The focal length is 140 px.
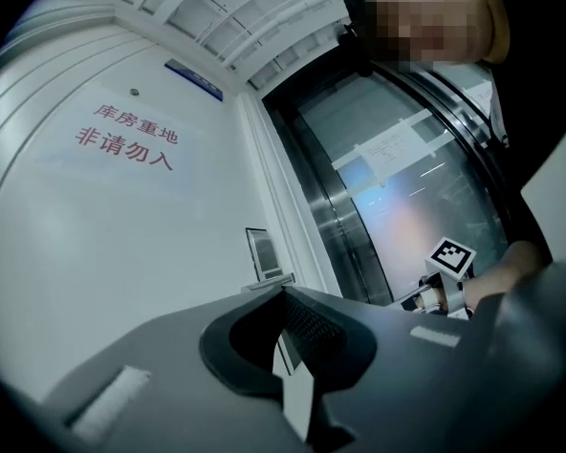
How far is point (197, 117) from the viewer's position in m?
0.320

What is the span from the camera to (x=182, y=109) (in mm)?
277

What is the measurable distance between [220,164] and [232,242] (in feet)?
0.683

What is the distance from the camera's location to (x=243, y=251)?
0.288 m

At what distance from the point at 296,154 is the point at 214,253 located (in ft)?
2.379

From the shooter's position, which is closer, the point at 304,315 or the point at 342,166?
the point at 304,315

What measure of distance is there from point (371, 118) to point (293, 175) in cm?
60.0

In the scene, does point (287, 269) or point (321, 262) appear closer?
point (287, 269)

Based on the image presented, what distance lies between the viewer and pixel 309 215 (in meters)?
0.632

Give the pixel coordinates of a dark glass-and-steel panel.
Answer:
(377, 198)

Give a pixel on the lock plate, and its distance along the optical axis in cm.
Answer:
(262, 253), 32.6 cm

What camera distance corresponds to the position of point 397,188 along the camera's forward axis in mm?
570

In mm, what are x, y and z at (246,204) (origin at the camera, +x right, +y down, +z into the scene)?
(-94, -57, 359)

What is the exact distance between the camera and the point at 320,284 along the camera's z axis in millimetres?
391

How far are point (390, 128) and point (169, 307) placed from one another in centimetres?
105.7

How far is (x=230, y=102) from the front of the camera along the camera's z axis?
54.2 centimetres

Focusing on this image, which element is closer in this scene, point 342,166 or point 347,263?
point 347,263

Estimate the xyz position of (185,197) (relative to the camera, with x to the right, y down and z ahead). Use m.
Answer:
(-0.172, -0.051, 0.225)

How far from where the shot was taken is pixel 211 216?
0.847ft
